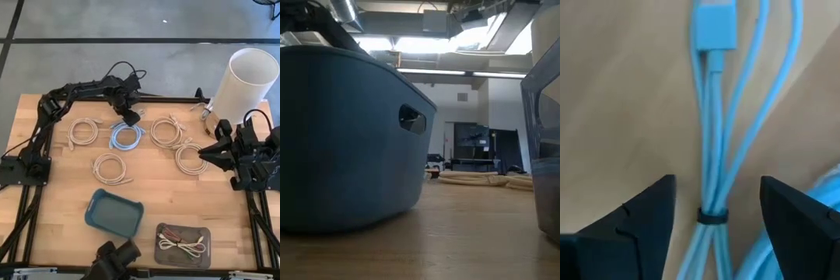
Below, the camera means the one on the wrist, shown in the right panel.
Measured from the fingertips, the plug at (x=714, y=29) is 6.3 centimeters away.
